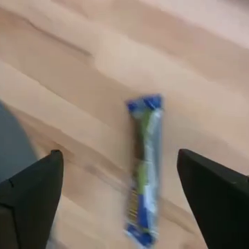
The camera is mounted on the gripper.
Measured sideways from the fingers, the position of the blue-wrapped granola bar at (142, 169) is 2.2 cm right.
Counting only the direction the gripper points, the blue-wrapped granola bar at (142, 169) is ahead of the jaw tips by 7.2 cm.
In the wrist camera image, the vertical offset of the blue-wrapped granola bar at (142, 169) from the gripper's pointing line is 5.1 cm down.
